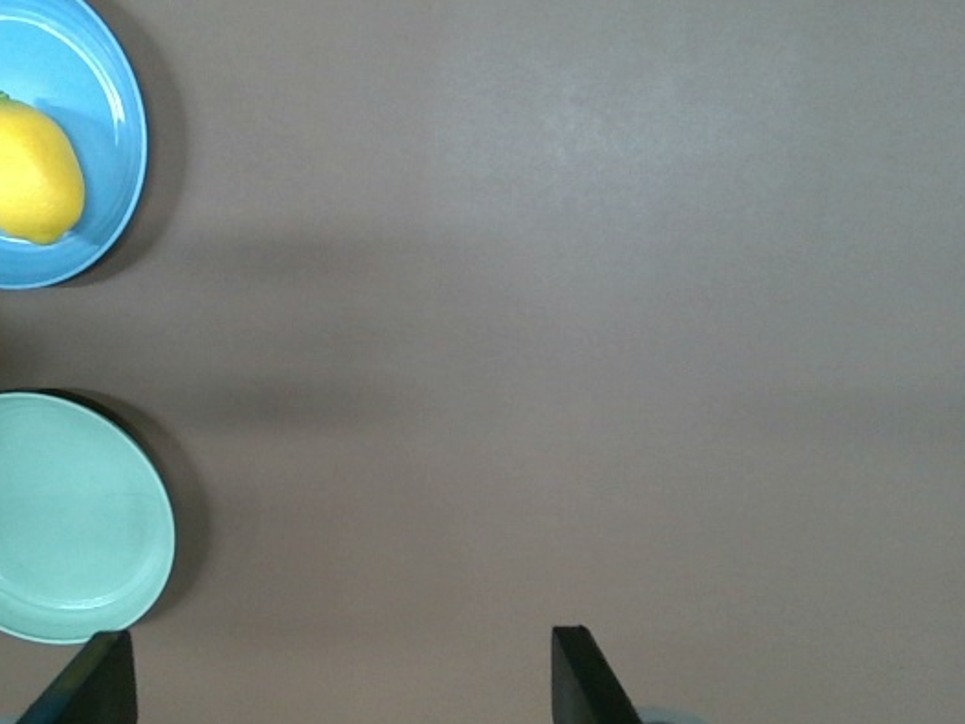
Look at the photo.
**Question:** If someone wants to set a spoon beside the lemon on the same side as the gripper, which side, left or right, in the camera's view should they use?
**Answer:** right

**Question:** Would turning the camera right swing it away from or toward the mint plate near column 37, row 515?
**Answer:** away from

